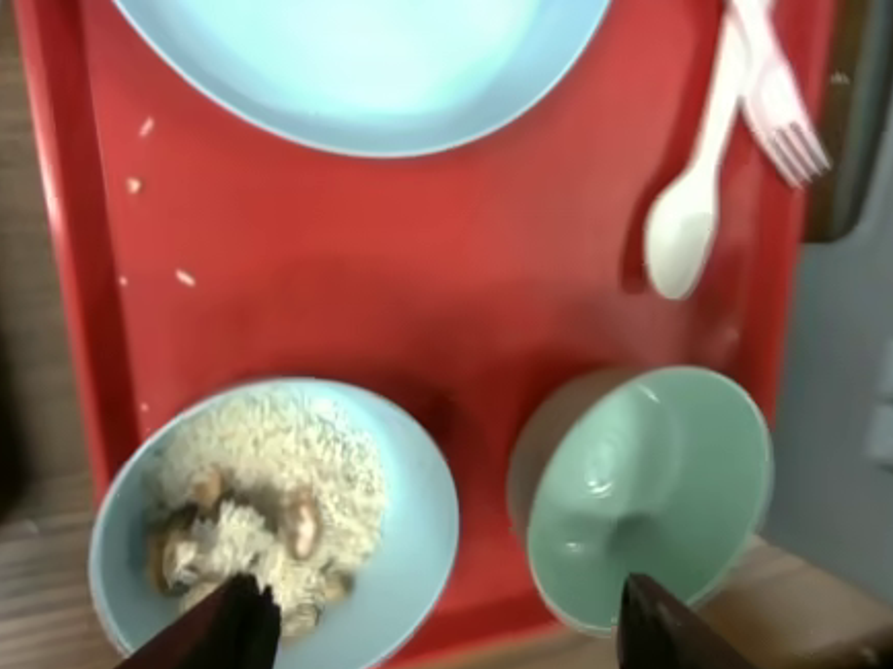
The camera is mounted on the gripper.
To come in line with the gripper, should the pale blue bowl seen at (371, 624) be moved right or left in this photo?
right
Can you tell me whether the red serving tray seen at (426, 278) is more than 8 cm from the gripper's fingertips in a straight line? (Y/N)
Y
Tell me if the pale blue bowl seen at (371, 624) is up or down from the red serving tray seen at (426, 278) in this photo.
down
